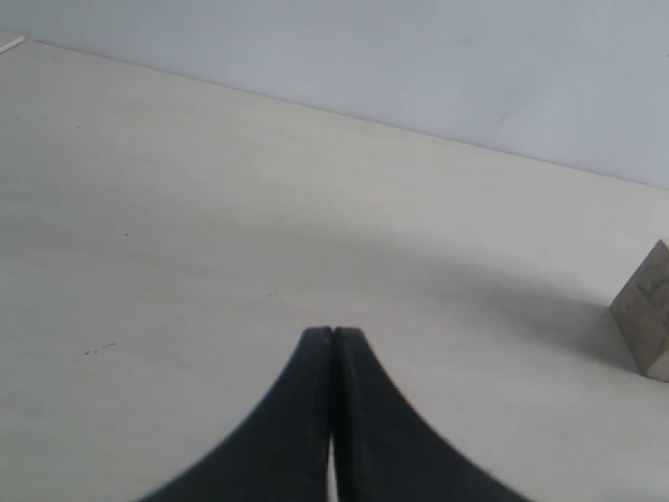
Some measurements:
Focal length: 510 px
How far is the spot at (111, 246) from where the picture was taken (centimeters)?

39.1 cm or so.

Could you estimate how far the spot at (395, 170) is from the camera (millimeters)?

Its depth is about 593 mm.

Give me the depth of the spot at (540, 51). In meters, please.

I'd say 0.618 m.

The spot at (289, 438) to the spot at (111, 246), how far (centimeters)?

It's about 35.7 cm.

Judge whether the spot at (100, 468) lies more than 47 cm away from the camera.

no

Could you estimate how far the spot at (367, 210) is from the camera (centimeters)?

Roughly 51.0 cm.

